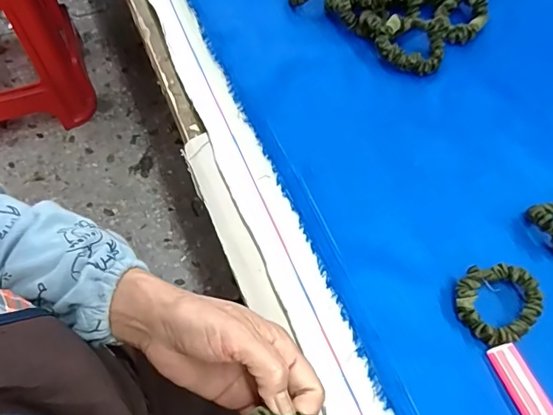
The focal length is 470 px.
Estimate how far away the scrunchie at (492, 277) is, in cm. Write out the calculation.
Opposite edges: (454, 306), (543, 306)
Actual size ≈ 7.4 cm
Size in pixels = 543 − 454 = 89 px
Depth = focal length × actual size / size in pixels = 470 × 7.4 / 89 = 39.1 cm
